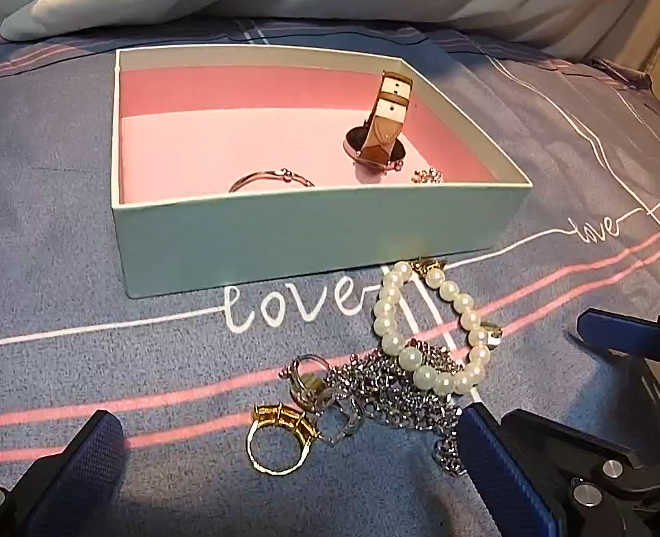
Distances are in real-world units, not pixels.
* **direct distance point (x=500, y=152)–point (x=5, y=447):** 27 centimetres
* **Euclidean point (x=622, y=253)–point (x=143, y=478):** 34 centimetres
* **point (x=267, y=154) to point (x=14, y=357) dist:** 18 centimetres
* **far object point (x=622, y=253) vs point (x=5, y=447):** Point (x=622, y=253)
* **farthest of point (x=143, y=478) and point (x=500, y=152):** Point (x=500, y=152)
